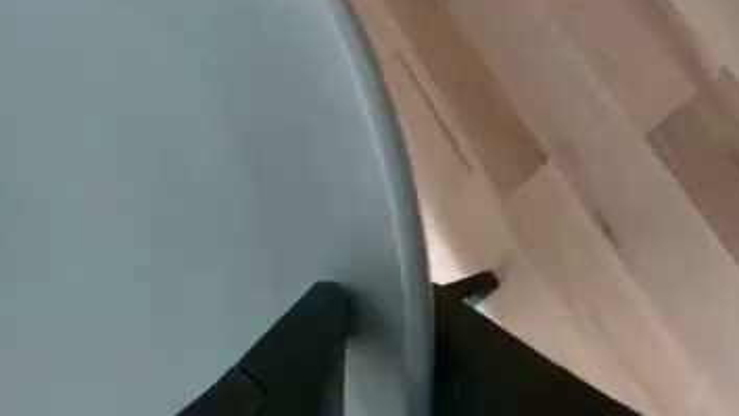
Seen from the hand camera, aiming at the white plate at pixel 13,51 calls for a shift up.
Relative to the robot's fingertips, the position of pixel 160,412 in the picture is lower.
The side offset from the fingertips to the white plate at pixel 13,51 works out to 0.073 m left.
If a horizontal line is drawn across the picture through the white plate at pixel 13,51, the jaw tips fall below it.
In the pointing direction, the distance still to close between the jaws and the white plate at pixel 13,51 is 0.042 m.
